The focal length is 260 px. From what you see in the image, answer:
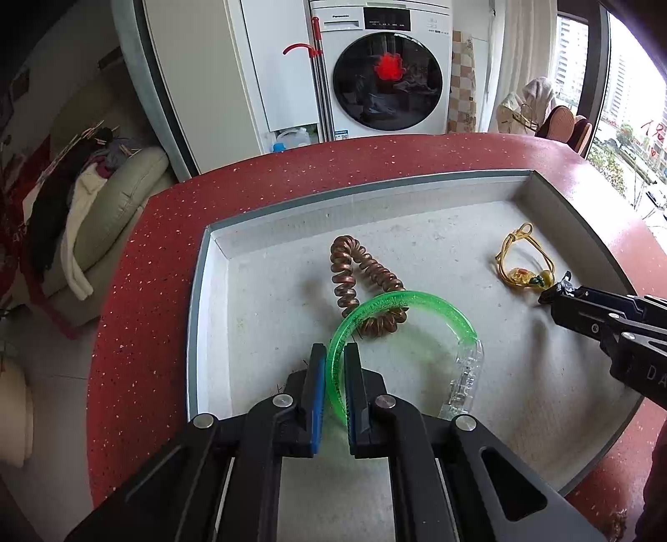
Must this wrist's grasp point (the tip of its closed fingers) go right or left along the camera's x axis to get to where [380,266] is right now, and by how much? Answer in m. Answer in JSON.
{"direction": "right", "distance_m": 0.027}

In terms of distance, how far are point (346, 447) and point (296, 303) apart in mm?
88

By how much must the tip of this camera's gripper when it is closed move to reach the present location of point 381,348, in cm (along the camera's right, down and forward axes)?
(2.4, -0.1, 0.2)

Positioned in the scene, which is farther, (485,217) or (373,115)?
(373,115)

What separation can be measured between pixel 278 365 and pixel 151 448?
11.1 centimetres

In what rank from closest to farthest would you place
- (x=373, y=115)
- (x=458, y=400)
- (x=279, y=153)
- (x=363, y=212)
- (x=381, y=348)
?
1. (x=458, y=400)
2. (x=381, y=348)
3. (x=363, y=212)
4. (x=279, y=153)
5. (x=373, y=115)

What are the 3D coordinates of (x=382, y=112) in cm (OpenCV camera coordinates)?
(20.7, -77.4, 95.2)

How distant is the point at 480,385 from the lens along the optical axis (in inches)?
4.46

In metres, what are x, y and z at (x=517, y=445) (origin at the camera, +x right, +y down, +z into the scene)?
(0.095, 0.084, 0.090)

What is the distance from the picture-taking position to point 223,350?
136 millimetres

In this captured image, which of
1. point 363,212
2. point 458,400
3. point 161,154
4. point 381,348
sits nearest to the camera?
point 458,400

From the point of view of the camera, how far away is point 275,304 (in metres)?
0.16

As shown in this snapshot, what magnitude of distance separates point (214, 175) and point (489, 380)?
1.150 ft

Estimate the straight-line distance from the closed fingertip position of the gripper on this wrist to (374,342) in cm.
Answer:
2.1

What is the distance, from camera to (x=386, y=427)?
0.230 feet

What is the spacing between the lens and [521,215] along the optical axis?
0.18 meters

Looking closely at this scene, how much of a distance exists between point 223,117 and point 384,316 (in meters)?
0.87

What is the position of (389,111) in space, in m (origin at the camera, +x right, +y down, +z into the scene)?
(0.239, -0.779, 0.947)

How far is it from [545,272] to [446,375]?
0.10 meters

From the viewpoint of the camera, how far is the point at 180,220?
23.7cm

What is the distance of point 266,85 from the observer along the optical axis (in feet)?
2.69

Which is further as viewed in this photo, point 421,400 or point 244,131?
point 244,131

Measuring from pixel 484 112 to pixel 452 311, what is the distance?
153.0 cm

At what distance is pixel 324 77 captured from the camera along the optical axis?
26.32 inches

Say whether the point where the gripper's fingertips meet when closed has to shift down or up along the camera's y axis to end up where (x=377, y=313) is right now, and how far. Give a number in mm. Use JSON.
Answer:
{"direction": "up", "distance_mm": 20}

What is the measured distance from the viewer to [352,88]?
2.777 feet

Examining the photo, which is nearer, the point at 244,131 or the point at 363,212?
the point at 363,212
